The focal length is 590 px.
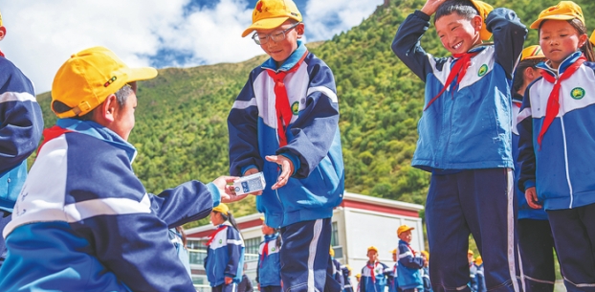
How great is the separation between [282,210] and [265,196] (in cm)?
22

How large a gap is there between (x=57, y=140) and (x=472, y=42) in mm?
2933

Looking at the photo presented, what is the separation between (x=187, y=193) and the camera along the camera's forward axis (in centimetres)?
247

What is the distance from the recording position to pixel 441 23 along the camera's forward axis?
4.06 metres

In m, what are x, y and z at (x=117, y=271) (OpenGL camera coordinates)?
(-0.60, -0.42, -1.94)

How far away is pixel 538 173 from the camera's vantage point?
4.10 m

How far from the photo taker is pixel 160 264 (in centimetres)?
199

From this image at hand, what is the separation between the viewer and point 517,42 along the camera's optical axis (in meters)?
3.66

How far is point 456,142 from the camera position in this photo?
366 cm

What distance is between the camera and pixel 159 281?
1972 millimetres

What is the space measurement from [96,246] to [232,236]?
363 inches

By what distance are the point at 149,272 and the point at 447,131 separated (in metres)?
2.39

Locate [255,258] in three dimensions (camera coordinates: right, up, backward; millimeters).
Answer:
(-2309, -6179, -32651)

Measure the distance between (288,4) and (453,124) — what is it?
1.33 m

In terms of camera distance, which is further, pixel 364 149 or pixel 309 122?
pixel 364 149

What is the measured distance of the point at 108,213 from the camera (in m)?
1.92

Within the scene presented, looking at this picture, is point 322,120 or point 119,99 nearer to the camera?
point 119,99

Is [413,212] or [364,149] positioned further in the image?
[364,149]

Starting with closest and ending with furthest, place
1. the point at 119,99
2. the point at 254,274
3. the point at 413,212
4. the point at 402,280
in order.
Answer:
the point at 119,99
the point at 402,280
the point at 254,274
the point at 413,212

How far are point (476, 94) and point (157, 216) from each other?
2.39 meters

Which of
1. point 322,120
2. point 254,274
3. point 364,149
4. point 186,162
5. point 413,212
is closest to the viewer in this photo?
point 322,120

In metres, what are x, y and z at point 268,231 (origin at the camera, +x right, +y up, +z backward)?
(-0.58, -1.68, -11.67)

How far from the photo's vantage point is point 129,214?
1.95 m
